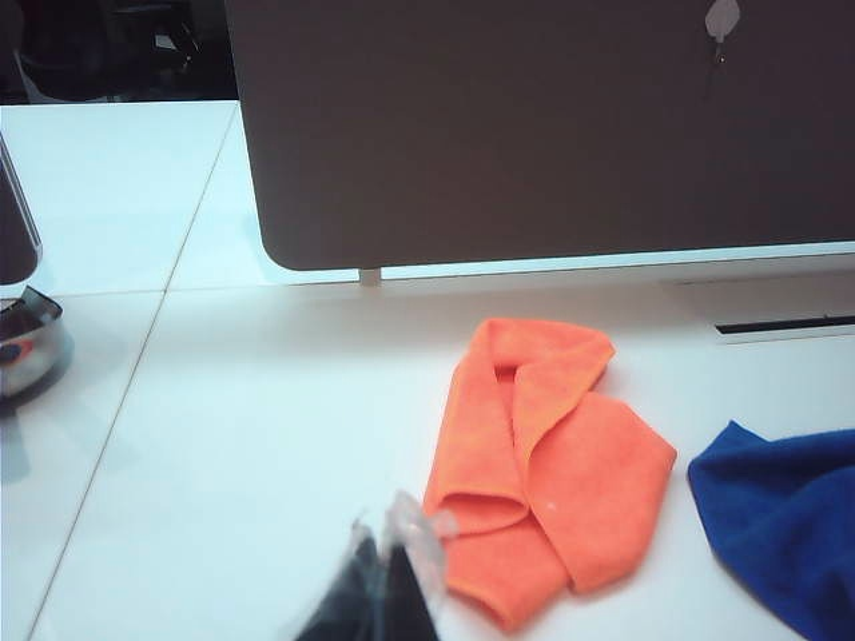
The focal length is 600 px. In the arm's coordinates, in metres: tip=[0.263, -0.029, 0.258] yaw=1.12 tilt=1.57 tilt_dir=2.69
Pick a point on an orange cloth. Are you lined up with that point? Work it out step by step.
Orange cloth: at (548, 468)
Going straight down, the gripper lands: below the image
Error right in the image ≈ 0.079 m
Error up in the image ≈ 0.241 m
Image right, in the arm's axes = (cos(yaw), sin(yaw)) = (cos(1.12), sin(1.12)) = (0.436, 0.900)
Image up, in the arm's axes = (-sin(yaw), cos(yaw)) = (-0.900, 0.436)
Move = error right × image right + error up × image up = 0.079 × (0.436, 0.900) + 0.241 × (-0.900, 0.436) = (-0.182, 0.176) m
New position = tip + move = (0.263, -0.029) + (-0.182, 0.176) = (0.081, 0.147) m
Distance to move = √((-0.182)² + 0.176²) = 0.253 m
Lined up (within 0.02 m)? 0.253 ≥ 0.02, so no
